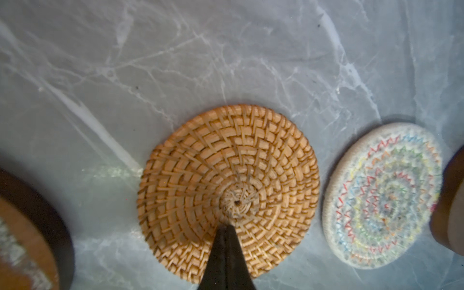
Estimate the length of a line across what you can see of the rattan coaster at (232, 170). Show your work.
Physical size ≈ 10.7 cm
Edge pixels: (137, 201), (319, 184)
Size in the image = √((319 - 137)² + (201 - 184)²) = 183 px
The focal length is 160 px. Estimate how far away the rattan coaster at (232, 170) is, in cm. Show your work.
Distance = focal length × physical size / size in the image = 160 × 10.7 / 183 = 9.4 cm
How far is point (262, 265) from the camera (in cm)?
10.7
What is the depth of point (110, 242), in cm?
8.8
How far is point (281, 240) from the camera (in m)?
0.11
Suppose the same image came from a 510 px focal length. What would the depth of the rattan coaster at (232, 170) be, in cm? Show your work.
Distance = focal length × physical size / size in the image = 510 × 10.7 / 183 = 29.8 cm
